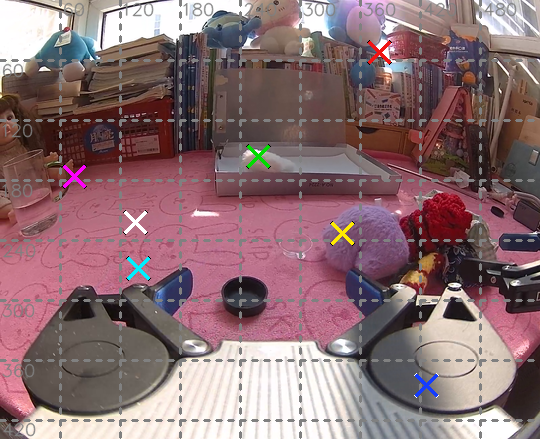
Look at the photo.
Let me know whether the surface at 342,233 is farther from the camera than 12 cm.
yes
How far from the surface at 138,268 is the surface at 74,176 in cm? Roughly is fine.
41
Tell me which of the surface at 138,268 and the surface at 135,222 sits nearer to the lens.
surface at 138,268
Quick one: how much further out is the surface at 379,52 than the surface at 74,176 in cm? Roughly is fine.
18
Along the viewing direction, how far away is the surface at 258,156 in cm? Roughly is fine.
33
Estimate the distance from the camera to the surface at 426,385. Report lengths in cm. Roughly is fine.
4
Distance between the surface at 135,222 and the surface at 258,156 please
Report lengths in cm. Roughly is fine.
18
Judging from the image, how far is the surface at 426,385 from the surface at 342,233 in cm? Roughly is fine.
18
